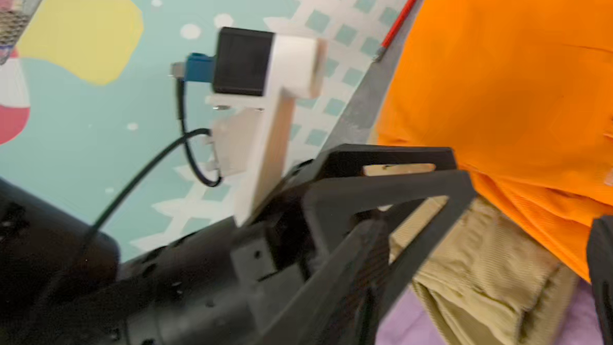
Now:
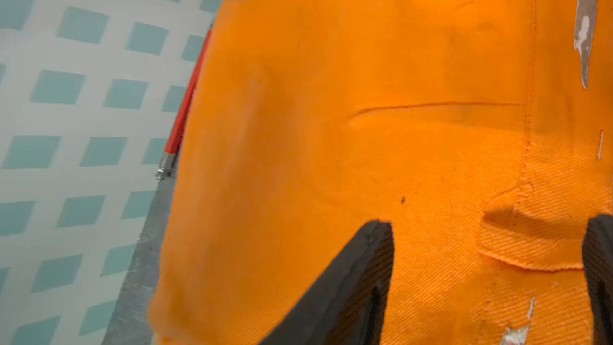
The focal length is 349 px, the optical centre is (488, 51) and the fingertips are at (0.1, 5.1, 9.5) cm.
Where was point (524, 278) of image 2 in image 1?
out of view
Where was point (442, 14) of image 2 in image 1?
out of view
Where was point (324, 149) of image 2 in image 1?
[507, 60]
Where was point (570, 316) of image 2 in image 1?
out of view
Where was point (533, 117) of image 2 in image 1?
out of view
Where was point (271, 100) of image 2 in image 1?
[475, 26]
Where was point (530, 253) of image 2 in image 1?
out of view
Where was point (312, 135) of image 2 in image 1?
[500, 51]
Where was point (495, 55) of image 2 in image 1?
out of view
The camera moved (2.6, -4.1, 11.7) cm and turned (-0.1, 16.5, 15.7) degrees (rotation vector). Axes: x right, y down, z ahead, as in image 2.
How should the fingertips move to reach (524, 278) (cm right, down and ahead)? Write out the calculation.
Match in image 1: out of view, so can't triangulate
Estimated depth ≈ 14.2 cm
Right of the camera ≈ 1.5 cm
Down from the camera ≈ 8.6 cm
From the fingertips = (right, down, depth) − fingertips = (1.5, 8.6, 14.2) − (0.1, 5.1, 9.5) = (1.4, 3.5, 4.7) cm
Would the fingertips close on that exact spot? no
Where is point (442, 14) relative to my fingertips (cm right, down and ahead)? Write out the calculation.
Match in image 1: out of view, so can't triangulate
Estimated depth ≈ 21.7 cm
Right of the camera = (x − centre x) × depth / focal length = (442 − 488) × 21.7 / 349 = -2.9 cm
Down from the camera = (y − centre y) × depth / focal length = (14 − 51) × 21.7 / 349 = -2.3 cm
From the fingertips = (right, down, depth) − fingertips = (-2.9, -2.3, 21.7) − (0.1, 5.1, 9.5) = (-3.0, -7.4, 12.2) cm
Would the fingertips close on that exact spot? no
